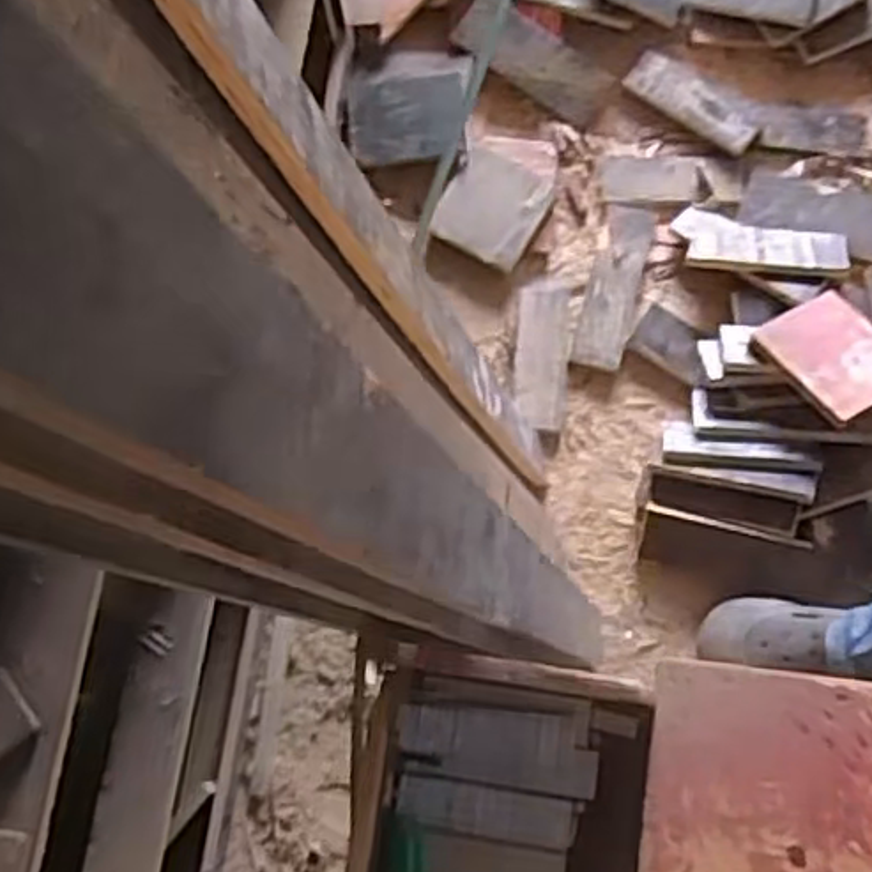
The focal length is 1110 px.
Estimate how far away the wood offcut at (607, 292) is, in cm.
138.6
